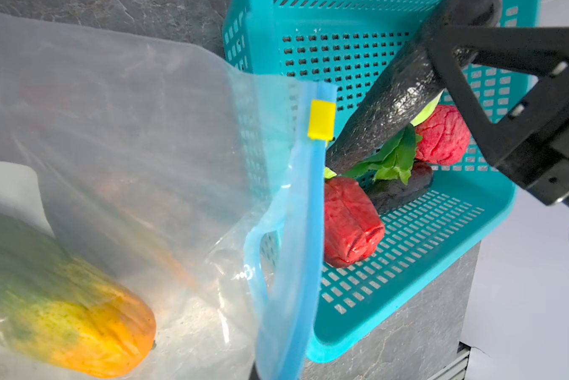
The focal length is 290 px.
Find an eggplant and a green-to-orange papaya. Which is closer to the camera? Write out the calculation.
Eggplant: pixel (407, 85), depth ~ 18.5 cm
Green-to-orange papaya: pixel (63, 330), depth ~ 16.0 cm
Comparison: 16.0 < 18.5
Closer: green-to-orange papaya
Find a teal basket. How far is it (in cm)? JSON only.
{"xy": [319, 20], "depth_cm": 26.4}
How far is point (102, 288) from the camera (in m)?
0.18
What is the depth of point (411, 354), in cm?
51.0
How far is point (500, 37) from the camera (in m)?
0.15
